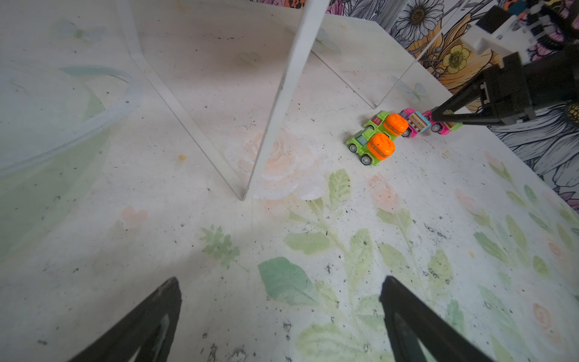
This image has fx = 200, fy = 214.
farthest of the surface at (264, 289) and the surface at (317, 62) - the surface at (317, 62)
Euclidean the surface at (264, 289)–the surface at (398, 327) - 97 mm
depth gap the surface at (390, 142) vs the surface at (315, 267) - 73 mm
